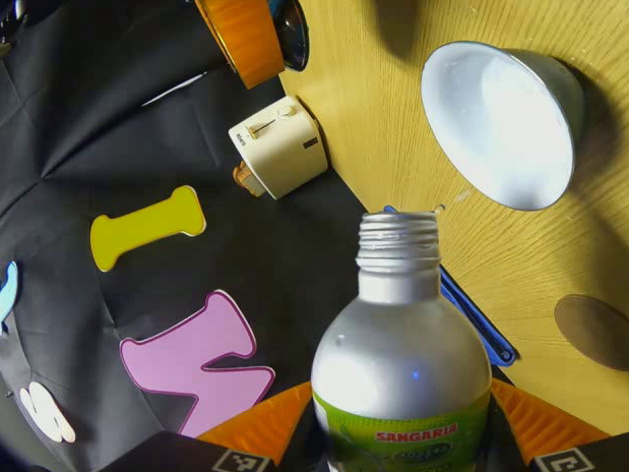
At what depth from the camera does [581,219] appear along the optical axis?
13.9cm

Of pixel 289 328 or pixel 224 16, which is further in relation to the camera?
pixel 289 328

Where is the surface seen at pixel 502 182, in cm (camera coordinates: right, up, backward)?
(8.3, 2.8, -12.6)

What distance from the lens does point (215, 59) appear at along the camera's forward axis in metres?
0.733

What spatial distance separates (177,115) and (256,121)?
0.318 metres

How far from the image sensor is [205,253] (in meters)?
0.681

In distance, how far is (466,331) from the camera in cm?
8.9

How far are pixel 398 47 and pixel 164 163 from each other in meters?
0.772

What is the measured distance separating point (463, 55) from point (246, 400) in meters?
0.623

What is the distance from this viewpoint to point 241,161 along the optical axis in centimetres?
76.3

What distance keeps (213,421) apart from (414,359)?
0.599 m

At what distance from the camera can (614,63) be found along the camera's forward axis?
0.213ft

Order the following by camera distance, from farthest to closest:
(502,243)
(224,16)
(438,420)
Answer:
(502,243) → (224,16) → (438,420)

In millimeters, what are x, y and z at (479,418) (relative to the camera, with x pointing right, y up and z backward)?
(49, -69, -81)

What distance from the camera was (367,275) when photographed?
98 millimetres

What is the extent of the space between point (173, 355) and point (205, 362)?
7.8cm

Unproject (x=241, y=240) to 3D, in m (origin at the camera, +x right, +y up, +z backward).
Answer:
(-0.161, -0.011, -0.696)

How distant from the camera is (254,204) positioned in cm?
73.1

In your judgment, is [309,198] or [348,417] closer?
[348,417]

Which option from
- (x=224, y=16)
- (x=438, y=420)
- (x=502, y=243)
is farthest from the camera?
(x=502, y=243)

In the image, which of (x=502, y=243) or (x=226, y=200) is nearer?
(x=502, y=243)

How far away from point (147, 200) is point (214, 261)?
0.968ft

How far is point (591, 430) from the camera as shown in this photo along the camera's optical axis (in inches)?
2.17
